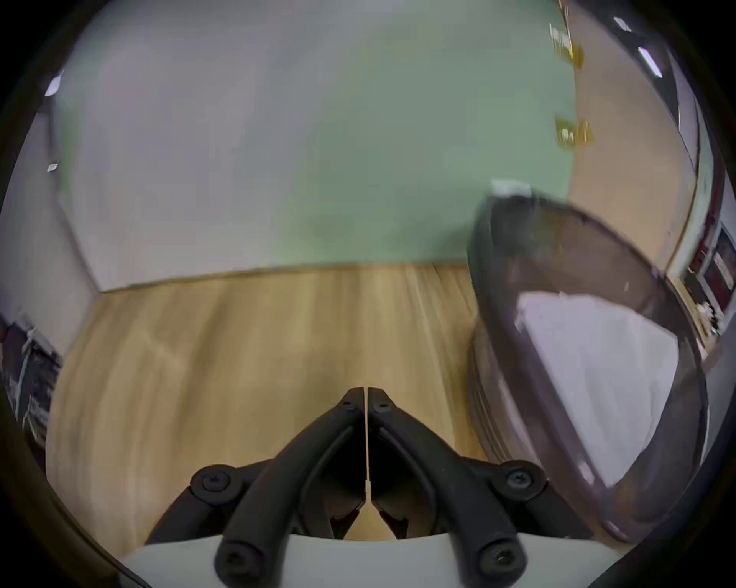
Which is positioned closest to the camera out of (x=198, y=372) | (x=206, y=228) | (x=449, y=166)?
(x=198, y=372)

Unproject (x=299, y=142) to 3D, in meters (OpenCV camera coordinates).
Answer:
(-0.086, -0.192, 0.223)

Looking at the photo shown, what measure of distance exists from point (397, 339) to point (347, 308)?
0.078 meters

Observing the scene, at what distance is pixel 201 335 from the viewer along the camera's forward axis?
0.251m

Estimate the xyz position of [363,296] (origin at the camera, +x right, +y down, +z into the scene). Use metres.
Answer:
(-0.006, 0.003, 0.299)

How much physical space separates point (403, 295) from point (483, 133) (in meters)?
0.260

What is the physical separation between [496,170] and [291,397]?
0.396m

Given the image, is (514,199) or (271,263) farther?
(271,263)

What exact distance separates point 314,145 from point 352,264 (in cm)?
18.7

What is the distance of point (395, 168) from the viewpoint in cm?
25.3

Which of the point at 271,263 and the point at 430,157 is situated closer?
the point at 430,157

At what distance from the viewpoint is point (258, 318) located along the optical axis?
10.83 inches

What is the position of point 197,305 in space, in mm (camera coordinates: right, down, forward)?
(-284, 18, 291)

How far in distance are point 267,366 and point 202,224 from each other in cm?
25.3

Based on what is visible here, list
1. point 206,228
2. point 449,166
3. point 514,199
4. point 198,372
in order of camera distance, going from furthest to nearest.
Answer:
point 206,228, point 449,166, point 198,372, point 514,199

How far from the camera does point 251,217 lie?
28.1 cm

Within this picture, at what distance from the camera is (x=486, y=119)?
7.96 inches

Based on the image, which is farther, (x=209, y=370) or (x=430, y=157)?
(x=430, y=157)

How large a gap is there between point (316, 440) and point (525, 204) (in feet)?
0.893

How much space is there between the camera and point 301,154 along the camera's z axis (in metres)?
0.234

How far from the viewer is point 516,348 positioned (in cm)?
8.1

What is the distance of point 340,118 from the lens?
20.8cm

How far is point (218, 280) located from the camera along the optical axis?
32.9cm
